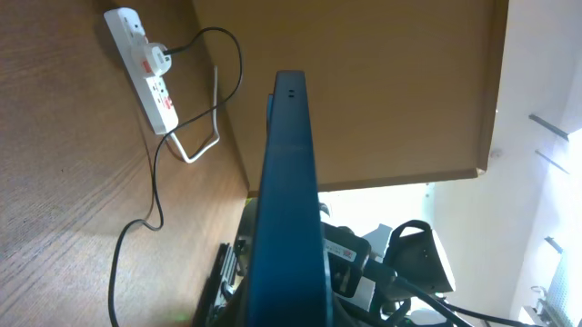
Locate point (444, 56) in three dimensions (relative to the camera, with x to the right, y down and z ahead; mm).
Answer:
(414, -292, 795)

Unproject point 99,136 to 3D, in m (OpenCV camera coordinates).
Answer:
(-0.262, -0.037, 0.399)

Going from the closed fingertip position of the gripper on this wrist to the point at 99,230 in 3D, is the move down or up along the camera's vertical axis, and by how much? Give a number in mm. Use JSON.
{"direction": "down", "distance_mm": 51}

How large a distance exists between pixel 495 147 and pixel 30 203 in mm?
3230

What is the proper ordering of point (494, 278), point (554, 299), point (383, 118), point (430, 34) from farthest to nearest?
1. point (494, 278)
2. point (554, 299)
3. point (383, 118)
4. point (430, 34)

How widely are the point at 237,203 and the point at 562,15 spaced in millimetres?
2831

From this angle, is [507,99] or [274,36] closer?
[274,36]

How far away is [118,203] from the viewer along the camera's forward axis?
1.363ft

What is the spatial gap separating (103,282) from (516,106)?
312.7 cm

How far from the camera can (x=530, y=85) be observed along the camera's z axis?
243.4 cm

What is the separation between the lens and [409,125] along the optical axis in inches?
35.55

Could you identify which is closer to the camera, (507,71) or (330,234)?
(330,234)

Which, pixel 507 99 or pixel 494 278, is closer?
pixel 507 99

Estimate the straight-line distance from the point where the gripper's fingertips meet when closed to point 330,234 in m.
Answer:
0.11

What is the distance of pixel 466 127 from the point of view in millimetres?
888

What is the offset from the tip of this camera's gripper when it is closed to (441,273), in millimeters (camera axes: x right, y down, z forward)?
(130, 61, 157)

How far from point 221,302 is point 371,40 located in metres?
0.85

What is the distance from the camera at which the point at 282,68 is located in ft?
2.81

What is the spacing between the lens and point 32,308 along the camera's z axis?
11.15 inches

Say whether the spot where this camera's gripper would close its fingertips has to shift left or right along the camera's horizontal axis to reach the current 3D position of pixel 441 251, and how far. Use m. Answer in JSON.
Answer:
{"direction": "right", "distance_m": 0.136}

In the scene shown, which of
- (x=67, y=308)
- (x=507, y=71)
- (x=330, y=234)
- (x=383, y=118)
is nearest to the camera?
(x=330, y=234)

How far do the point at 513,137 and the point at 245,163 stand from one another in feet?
8.87

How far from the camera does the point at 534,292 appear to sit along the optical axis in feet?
10.22

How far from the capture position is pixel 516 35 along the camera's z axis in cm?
228.8

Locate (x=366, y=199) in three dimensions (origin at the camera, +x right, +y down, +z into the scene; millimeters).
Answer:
(782, 366, 3068)

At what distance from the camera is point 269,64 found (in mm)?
855

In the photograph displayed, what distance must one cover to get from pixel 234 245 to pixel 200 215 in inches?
8.21
